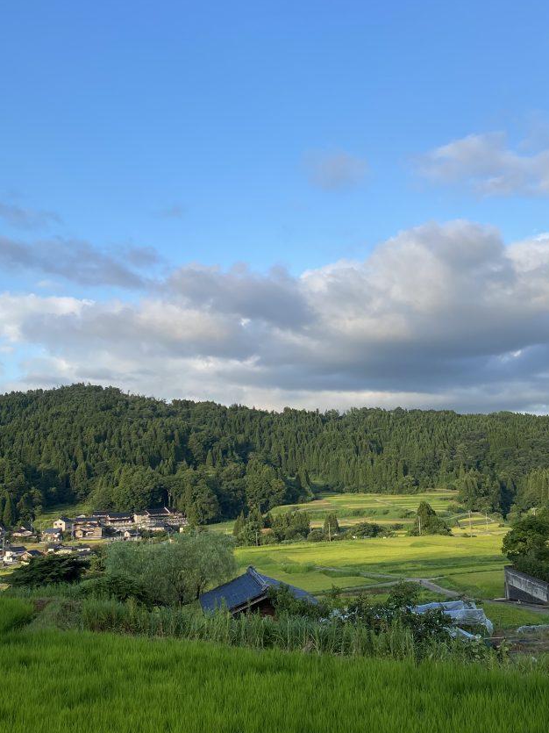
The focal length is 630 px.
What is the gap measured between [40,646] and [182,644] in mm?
2143

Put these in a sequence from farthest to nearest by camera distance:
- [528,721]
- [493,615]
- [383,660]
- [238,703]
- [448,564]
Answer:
[448,564], [493,615], [383,660], [238,703], [528,721]

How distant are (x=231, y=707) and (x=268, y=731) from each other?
873 millimetres

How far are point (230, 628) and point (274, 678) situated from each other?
411 cm

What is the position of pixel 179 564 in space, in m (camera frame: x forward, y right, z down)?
(36.07, -5.15, 10.87)

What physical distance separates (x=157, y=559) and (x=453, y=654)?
96.2 feet

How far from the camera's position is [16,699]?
7.03 m

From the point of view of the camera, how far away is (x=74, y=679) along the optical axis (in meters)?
7.63

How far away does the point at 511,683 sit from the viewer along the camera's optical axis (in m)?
6.44

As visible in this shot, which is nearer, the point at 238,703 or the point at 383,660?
the point at 238,703

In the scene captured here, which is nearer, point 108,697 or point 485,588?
point 108,697

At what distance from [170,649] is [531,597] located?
3304cm

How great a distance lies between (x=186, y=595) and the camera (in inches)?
1430

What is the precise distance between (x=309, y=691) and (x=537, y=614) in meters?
28.9

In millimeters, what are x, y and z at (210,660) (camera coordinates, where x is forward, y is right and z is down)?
(8402, -783, 3721)

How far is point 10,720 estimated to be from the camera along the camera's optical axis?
634 cm

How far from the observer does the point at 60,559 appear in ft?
72.9

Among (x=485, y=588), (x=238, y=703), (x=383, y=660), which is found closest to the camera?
(x=238, y=703)

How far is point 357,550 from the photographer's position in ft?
248

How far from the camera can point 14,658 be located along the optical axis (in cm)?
908

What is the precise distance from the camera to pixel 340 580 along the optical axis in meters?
53.0

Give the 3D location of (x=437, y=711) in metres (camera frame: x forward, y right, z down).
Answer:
(5.67, 1.43, 2.99)

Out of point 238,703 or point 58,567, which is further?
point 58,567
